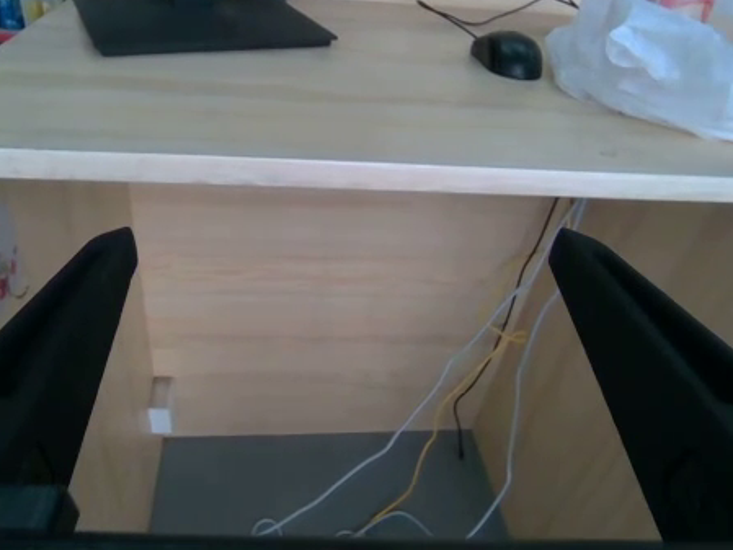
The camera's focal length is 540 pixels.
The mouse, length end to end (metres)? A rough figure will do. Just the number. Answer: 0.07
Depth comparison between the mouse and the bag: which is farther? Answer: mouse
